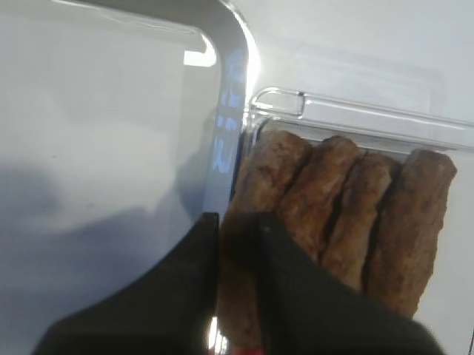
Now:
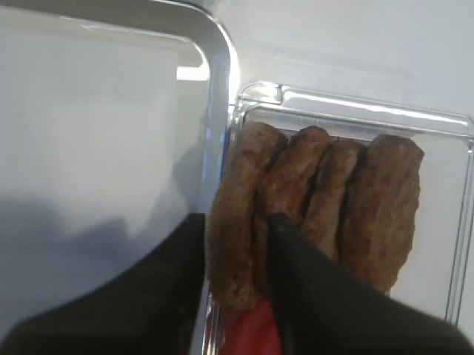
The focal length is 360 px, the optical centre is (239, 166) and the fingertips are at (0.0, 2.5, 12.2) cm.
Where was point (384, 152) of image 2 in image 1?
[422, 173]
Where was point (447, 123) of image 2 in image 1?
out of view
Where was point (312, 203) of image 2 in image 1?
[338, 229]
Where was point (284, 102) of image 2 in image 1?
[304, 113]
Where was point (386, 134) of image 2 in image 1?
[421, 150]
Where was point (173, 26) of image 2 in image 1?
[185, 15]
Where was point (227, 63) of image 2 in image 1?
[243, 61]
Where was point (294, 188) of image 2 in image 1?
[318, 212]
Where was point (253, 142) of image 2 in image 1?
[272, 157]
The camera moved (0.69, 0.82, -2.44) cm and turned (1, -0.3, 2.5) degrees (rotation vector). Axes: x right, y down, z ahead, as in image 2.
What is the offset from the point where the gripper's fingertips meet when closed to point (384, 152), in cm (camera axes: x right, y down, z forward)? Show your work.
Match in image 1: (422, 173)
Lens distortion: small
With the camera's turn undone = (422, 173) rotated by (-1, 0.3, -2.5) degrees = (425, 171)
Disparity in x = 425 - 384 = 41 px
Pixels from centre = 425 - 239 = 186 px
Depth = (focal length × move right - pixels from centre × move ahead) / disparity = (360 × 0.69 - 186 × (-2.44)) / 41 = (248.4 - (-453.84)) / 41 = 702.24 / 41 = 17.1 cm
Right of the camera = (x - centre x) × depth / focal length = (384 - 239) × 17.1 / 360 = 6.9 cm
Down from the camera = (y - centre y) × depth / focal length = (152 - 166) × 17.1 / 360 = -0.7 cm
From the fingertips = (right, down, depth) - fingertips = (6.9, -0.7, 17.1) - (0.0, 2.5, 12.2) = (6.9, -3.2, 4.9) cm
If I closed now, would that point be between the fingertips? no
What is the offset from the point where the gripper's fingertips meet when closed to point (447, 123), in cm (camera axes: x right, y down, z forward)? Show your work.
Match in image 1: out of view, so can't triangulate
Estimated depth ≈ 19.1 cm
Right of the camera ≈ 10.9 cm
Down from the camera ≈ -2.2 cm
From the fingertips = (right, down, depth) - fingertips = (10.9, -2.2, 19.1) - (0.0, 2.5, 12.2) = (10.9, -4.7, 6.9) cm
If I closed now, would that point be between the fingertips? no
